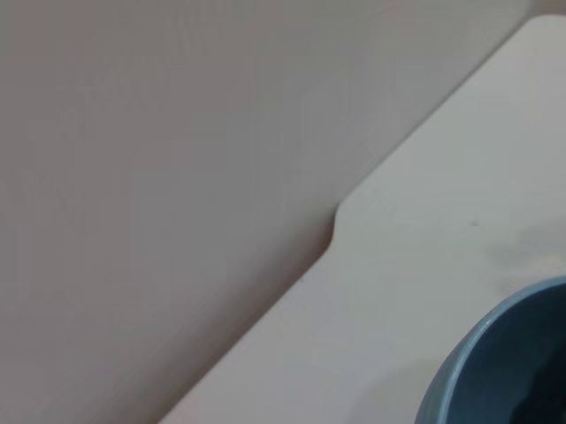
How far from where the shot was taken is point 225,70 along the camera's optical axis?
0.299 meters

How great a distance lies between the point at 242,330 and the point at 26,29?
26.3cm

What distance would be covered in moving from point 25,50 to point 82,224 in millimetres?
87

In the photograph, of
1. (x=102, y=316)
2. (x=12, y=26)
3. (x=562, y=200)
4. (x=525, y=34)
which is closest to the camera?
(x=12, y=26)

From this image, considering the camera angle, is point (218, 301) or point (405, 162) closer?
point (218, 301)

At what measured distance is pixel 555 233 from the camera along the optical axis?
398 mm

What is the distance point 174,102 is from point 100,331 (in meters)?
0.134

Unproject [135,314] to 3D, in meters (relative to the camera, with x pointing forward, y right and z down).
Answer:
(0.319, -0.083, 0.059)

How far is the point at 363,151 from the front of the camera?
45.1 centimetres

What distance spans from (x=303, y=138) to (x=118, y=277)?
0.524 feet

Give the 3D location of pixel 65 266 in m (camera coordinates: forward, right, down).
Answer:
(0.269, -0.105, 0.026)

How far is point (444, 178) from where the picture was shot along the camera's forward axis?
458mm

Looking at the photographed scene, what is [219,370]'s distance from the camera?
36.1 cm

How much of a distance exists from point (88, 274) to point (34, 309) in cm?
3.1

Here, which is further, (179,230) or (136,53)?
(179,230)

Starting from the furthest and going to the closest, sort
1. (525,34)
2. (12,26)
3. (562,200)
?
(525,34) > (562,200) > (12,26)

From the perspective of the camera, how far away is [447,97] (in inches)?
21.04

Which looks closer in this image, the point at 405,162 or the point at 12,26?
the point at 12,26

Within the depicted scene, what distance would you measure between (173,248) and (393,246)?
17.7 centimetres

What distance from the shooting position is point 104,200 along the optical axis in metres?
0.270

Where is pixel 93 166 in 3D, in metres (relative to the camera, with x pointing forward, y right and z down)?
(0.258, -0.088, -0.023)

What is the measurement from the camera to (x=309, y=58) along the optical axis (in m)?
0.349

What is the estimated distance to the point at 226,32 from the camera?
289mm
